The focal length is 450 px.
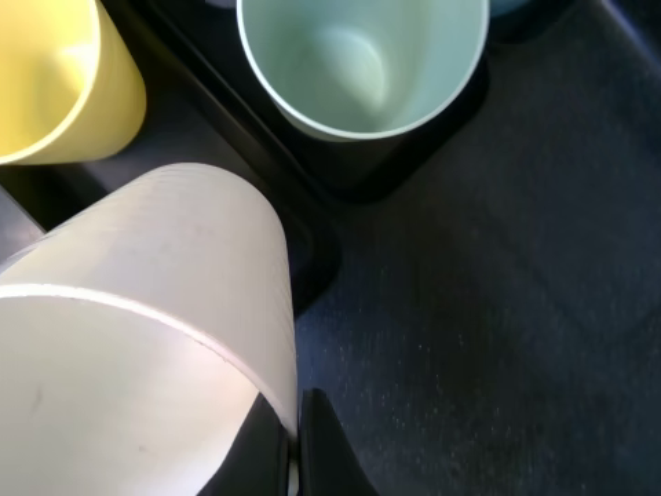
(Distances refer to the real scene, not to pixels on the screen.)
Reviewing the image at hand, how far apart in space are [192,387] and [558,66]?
0.734 ft

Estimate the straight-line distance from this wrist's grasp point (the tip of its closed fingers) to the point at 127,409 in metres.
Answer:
0.048

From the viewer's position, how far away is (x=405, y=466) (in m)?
0.241

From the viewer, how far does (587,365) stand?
0.816 feet

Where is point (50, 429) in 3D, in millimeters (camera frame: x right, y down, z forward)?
(-66, 42, 99)

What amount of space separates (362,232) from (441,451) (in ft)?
0.408

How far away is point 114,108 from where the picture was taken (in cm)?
15.1

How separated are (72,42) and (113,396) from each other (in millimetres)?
164

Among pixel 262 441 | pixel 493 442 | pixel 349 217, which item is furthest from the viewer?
pixel 493 442

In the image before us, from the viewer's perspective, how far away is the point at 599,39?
0.759 ft

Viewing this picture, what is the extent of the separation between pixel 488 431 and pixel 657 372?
0.095 m

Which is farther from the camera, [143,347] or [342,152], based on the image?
[342,152]

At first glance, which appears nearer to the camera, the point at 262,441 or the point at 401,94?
the point at 262,441

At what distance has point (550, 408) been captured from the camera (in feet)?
0.815

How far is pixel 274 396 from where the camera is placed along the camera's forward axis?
0.071 meters

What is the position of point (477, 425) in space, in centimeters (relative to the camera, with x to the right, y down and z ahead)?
(7.7, 9.4, 24.4)

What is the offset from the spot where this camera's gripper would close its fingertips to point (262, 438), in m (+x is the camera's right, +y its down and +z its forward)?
(-0.003, -0.004, -0.023)

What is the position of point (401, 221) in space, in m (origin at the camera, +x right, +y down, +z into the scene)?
(0.035, -0.013, 0.229)

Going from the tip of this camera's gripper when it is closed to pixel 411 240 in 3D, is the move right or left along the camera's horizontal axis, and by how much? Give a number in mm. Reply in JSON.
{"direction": "right", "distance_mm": 48}

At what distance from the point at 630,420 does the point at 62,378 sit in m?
0.276

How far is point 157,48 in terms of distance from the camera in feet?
0.682

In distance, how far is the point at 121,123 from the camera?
0.171 metres

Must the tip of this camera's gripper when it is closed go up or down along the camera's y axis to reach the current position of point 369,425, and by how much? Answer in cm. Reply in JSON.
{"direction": "down", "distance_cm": 5.7}

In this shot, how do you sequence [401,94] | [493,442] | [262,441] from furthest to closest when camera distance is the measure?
[493,442]
[401,94]
[262,441]

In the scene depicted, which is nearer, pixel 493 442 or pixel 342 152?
pixel 342 152

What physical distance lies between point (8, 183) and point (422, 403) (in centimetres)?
23.3

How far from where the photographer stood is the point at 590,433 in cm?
25.2
